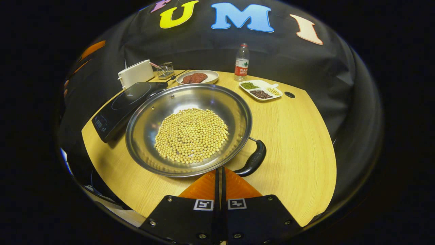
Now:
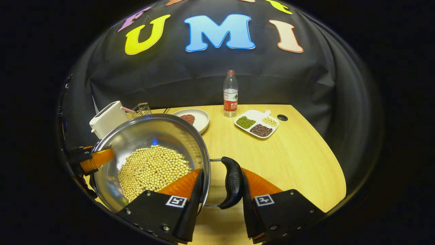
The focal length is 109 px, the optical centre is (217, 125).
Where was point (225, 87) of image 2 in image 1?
[238, 56]
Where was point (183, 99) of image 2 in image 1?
[204, 64]
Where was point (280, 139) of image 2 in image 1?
[277, 107]
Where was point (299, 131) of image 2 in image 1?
[302, 109]
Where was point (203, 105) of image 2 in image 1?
[220, 70]
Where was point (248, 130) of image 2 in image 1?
[249, 90]
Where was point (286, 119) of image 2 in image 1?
[293, 97]
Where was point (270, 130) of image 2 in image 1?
[270, 96]
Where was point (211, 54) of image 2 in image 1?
[233, 32]
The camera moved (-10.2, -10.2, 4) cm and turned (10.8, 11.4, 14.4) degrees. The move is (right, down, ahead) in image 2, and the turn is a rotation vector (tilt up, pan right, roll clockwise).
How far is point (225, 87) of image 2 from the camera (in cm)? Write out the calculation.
Same point in image 1: (238, 56)
Lens distortion: too large to triangulate
Depth by eye ≈ 41.7 cm
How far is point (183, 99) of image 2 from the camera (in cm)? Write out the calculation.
Same point in image 1: (204, 64)
Lens distortion: too large to triangulate
Depth by eye ≈ 56.8 cm
